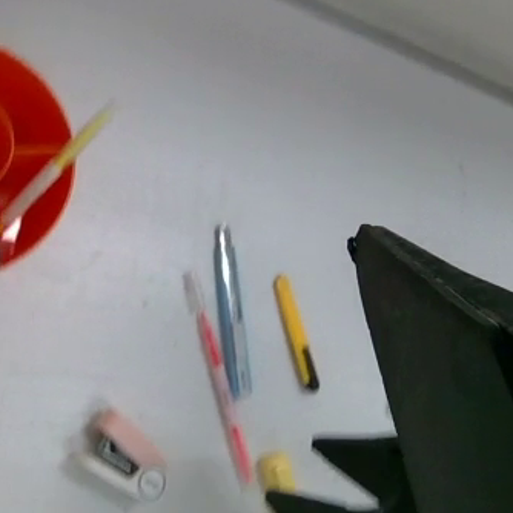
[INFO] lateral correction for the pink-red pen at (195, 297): Right 0.5 cm
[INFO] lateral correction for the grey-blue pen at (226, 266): Right 3.1 cm
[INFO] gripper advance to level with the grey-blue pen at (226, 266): 17.8 cm
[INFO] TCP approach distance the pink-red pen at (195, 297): 15.0 cm
